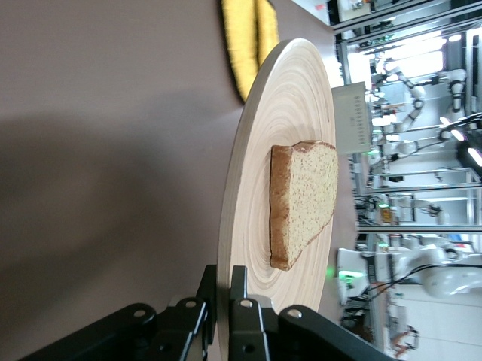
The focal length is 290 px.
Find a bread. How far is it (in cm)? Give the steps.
Pixel: (303, 182)
Endpoints: (303, 141), (303, 248)
Apparent size = 248 - 141 = 107 px
Physical size ≈ 10.7 cm
Distance = focal length * physical size / apparent size = 290 * 10.7 / 107 = 29.0 cm
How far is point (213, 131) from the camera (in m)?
0.443
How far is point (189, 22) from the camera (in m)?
0.409
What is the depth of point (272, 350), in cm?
10.8
